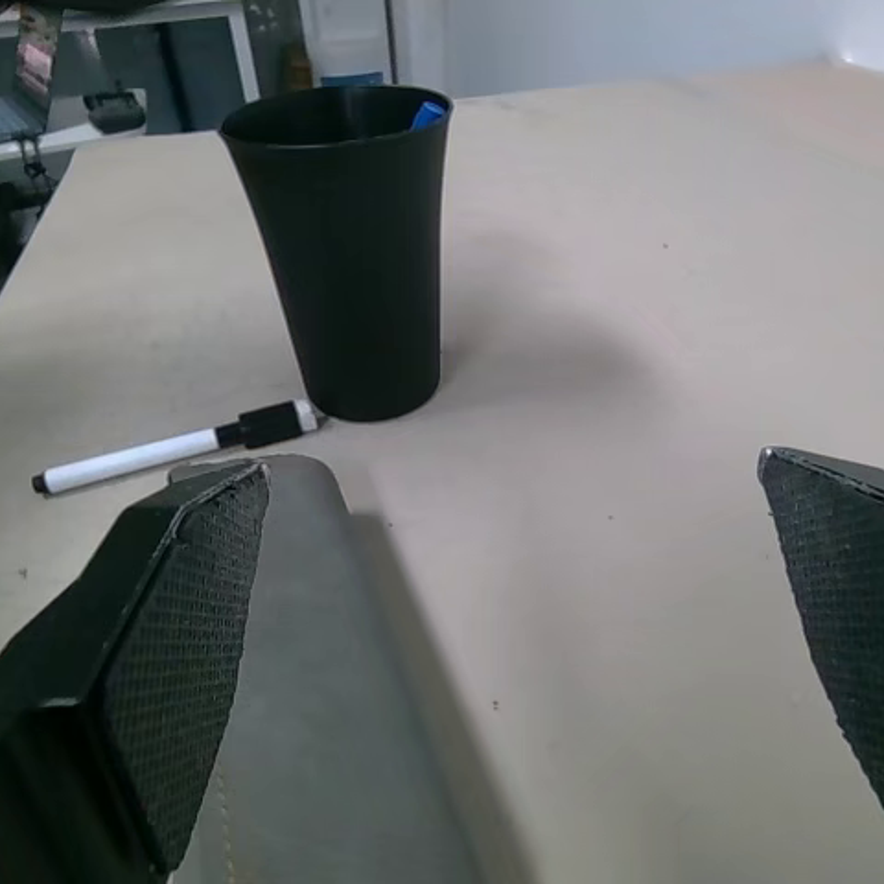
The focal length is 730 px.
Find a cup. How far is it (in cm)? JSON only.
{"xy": [336, 242], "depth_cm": 24.9}
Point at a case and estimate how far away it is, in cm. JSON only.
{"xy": [301, 735], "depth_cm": 16.3}
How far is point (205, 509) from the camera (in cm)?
8.1
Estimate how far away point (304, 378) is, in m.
0.307
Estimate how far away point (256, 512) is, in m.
0.099
